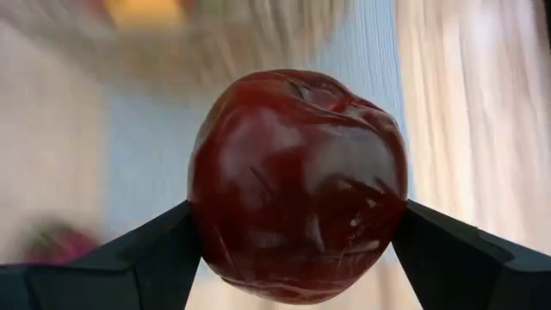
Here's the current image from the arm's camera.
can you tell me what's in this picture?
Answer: a shiny dark red, apple-like object is between two black gripper fingers, with a blurry wooden surface, a grayish-blue area and some other items behind it.
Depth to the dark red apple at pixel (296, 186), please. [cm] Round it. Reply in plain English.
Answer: Around 8 cm.
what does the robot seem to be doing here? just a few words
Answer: picking up or moving fruit
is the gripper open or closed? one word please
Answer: closed
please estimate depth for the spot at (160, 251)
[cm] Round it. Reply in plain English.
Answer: About 7 cm from the camera.
